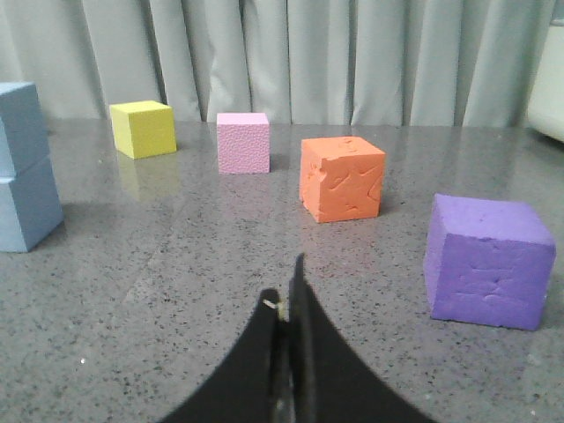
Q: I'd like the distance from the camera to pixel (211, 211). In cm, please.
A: roughly 41.3 cm
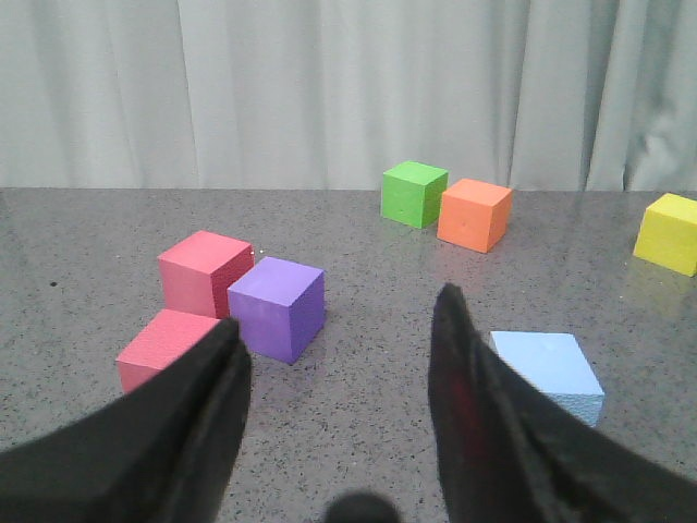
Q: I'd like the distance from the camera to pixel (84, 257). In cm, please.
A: roughly 60.8 cm
